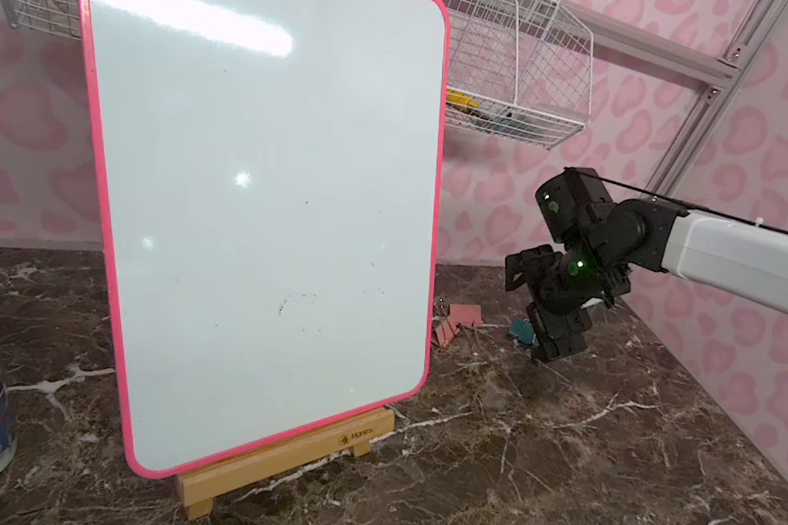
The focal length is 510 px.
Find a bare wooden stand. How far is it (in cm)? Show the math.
Pixel: (217, 479)
Endpoints: (180, 499), (394, 426)
Size in pixels = sqrt((394 - 180)^2 + (499 - 426)^2) = 226 px
Real size: about 18.5 cm
Depth = focal length * real size / size in pixels = 510 * 18.5 / 226 = 41.7 cm
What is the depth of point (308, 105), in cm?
38.5
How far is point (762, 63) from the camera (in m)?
0.78
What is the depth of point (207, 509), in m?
0.42
